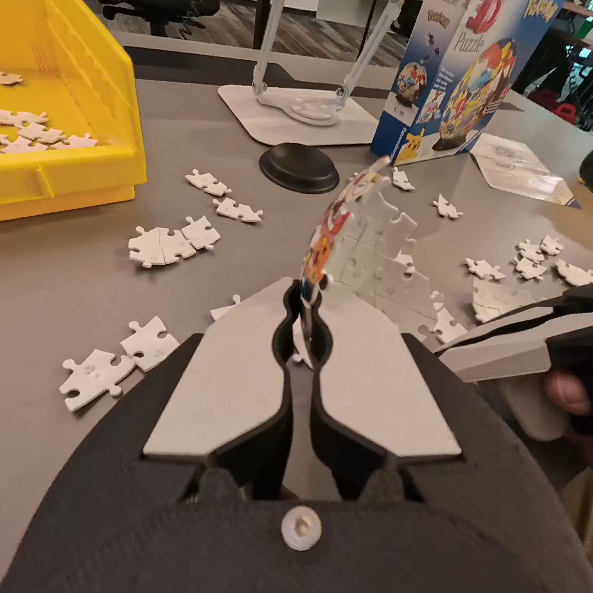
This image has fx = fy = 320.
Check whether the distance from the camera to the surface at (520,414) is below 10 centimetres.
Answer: no
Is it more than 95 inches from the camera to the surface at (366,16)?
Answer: yes
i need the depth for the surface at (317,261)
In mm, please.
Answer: roughly 109 millimetres
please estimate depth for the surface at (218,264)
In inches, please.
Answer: roughly 9.9 inches
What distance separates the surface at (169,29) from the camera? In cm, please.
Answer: roughly 179.9 centimetres
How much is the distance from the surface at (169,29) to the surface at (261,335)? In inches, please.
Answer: roughly 92.1 inches
